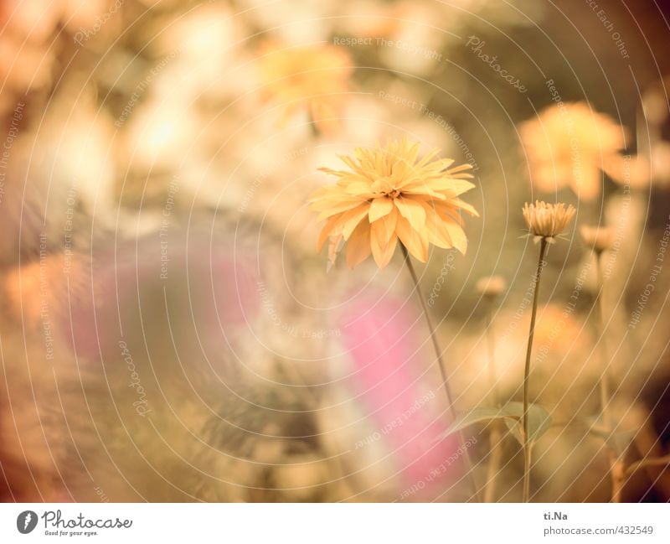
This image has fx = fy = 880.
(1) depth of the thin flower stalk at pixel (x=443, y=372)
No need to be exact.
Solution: 43 cm.
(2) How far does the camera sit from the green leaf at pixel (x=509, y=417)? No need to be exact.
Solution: 42 cm.
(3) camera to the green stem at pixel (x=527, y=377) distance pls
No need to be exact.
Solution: 42 cm.
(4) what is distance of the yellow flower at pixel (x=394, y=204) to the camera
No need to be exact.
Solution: 40 cm.
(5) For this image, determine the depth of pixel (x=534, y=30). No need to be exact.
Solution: 43 cm.
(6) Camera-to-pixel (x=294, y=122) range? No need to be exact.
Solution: 43 cm.
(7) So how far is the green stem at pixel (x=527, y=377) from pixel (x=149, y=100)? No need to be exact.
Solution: 23 cm.
